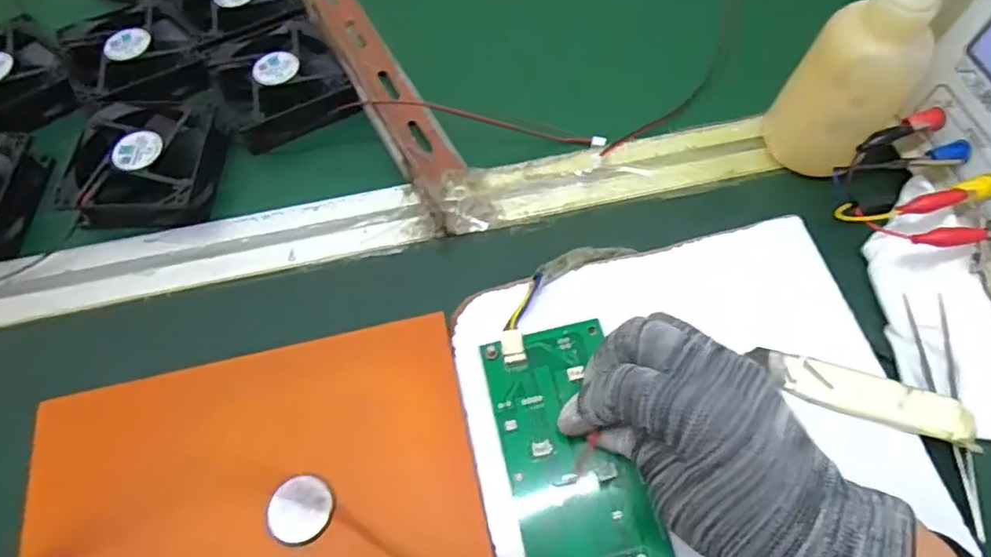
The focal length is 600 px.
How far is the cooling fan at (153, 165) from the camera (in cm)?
37.7
